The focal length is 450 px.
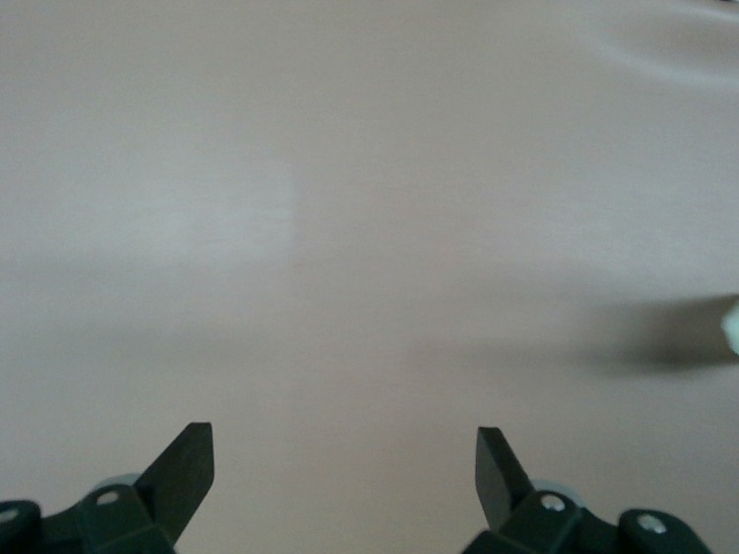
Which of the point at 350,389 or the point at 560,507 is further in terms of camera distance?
the point at 350,389

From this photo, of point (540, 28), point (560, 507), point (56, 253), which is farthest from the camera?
point (56, 253)

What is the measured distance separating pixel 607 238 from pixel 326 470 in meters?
0.399

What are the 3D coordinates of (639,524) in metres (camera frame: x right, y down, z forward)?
(0.057, 0.052, 0.095)

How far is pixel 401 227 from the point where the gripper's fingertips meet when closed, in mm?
340

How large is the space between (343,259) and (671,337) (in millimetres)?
361

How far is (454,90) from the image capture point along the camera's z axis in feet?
1.528

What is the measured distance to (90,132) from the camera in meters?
0.489

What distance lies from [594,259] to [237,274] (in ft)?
1.263

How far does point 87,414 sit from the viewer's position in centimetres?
51.4

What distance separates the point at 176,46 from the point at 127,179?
0.501ft

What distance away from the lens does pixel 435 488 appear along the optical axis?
0.500 metres

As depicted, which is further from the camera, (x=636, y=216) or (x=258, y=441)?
(x=258, y=441)

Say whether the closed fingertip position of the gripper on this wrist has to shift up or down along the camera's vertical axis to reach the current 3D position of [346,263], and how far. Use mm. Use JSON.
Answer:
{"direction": "up", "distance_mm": 82}

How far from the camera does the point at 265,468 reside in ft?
1.664

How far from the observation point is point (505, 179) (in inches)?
18.52

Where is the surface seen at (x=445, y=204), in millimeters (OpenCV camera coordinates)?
(76, -82, 475)

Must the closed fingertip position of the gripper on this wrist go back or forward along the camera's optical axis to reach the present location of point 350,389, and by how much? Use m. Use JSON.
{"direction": "forward", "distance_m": 0.332}

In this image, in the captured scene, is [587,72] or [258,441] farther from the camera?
[258,441]

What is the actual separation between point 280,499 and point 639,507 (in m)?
0.401

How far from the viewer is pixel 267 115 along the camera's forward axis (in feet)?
1.567

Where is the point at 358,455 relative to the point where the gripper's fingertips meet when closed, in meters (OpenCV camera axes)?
(-0.006, 0.132, 0.337)

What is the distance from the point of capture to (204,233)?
491 mm

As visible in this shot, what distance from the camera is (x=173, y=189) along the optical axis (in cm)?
48.9

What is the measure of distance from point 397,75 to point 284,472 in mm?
453

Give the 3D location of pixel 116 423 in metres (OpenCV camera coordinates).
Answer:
(-0.297, 0.163, 0.513)

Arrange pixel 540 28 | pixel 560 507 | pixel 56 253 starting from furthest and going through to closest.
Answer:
pixel 56 253 > pixel 540 28 > pixel 560 507
